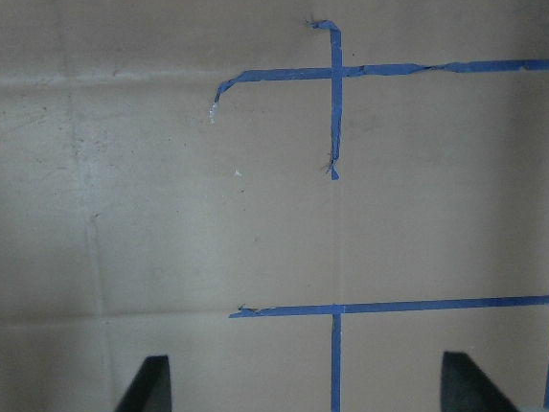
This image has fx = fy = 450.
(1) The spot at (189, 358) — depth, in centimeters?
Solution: Roughly 48.3 centimeters from the viewpoint.
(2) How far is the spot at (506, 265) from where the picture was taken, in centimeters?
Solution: Estimated at 47.0 centimeters.
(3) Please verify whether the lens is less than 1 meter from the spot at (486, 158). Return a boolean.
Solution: True
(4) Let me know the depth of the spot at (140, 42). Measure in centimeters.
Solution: 40.9 centimeters from the camera.
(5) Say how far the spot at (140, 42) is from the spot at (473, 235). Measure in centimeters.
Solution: Around 37.9 centimeters, point to point.
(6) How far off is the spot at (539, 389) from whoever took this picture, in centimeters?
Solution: 50.5 centimeters, roughly.
